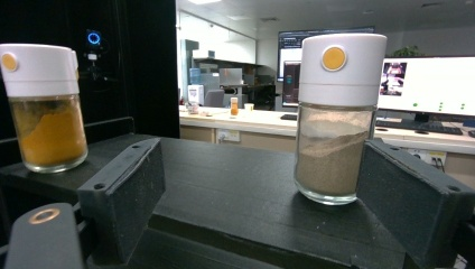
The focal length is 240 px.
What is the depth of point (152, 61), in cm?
125.9
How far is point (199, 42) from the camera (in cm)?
538.8
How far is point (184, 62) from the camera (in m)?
5.102
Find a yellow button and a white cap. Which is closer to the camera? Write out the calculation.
Yellow button: pixel (334, 59), depth ≈ 15.9 cm
White cap: pixel (38, 65), depth ≈ 20.1 cm
Compare the depths: 15.9 < 20.1
Closer to the camera: yellow button
